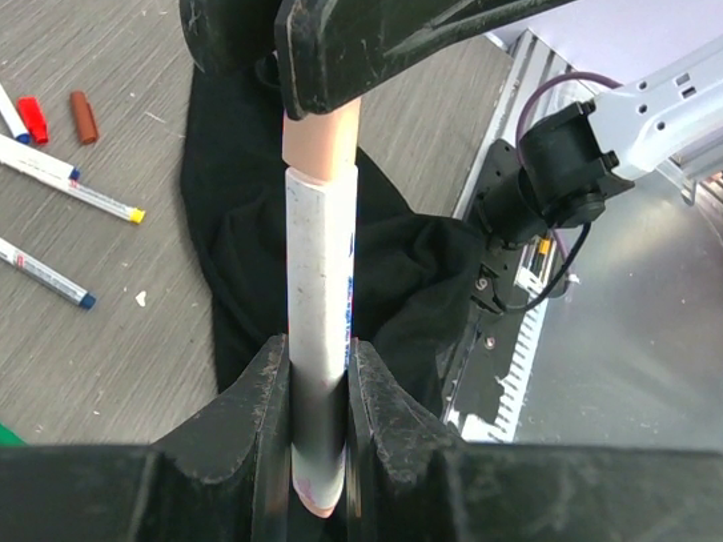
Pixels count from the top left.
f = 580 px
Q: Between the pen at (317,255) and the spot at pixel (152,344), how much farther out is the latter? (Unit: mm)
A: 282 millimeters
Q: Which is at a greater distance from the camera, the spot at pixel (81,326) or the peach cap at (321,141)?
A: the spot at pixel (81,326)
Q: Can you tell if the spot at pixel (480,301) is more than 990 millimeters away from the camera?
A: nope
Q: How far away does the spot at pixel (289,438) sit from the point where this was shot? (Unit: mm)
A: 120 millimeters
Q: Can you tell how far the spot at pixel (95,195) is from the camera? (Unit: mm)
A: 396 millimeters
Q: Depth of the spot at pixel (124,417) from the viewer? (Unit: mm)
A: 358 millimeters
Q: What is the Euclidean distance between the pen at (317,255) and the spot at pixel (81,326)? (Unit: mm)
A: 319 millimeters
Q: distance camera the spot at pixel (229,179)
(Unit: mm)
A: 446 millimeters
